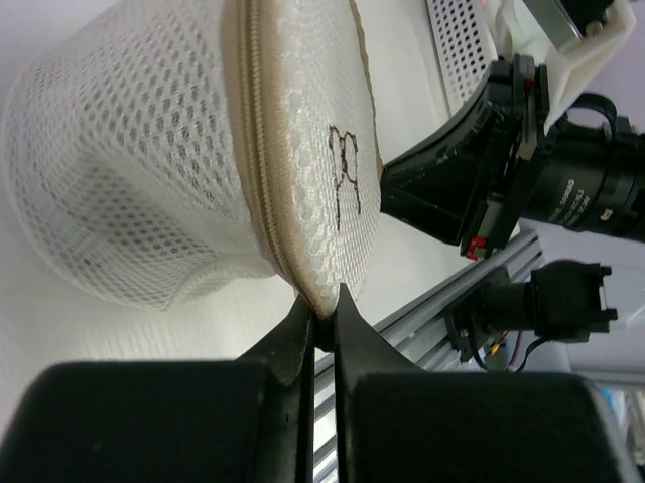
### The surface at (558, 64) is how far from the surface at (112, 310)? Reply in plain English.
From the surface at (112, 310) to the surface at (558, 64) it is 25.5 cm.

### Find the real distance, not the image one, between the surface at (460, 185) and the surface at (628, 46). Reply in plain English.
The actual distance between the surface at (460, 185) and the surface at (628, 46) is close to 60.8 cm.

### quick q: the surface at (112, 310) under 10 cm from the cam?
no

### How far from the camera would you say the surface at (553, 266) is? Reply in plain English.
The camera is separated from the surface at (553, 266) by 45.0 cm.

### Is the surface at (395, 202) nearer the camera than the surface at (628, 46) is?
yes

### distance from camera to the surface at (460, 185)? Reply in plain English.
Seen from the camera, the surface at (460, 185) lies at a depth of 22.5 cm.

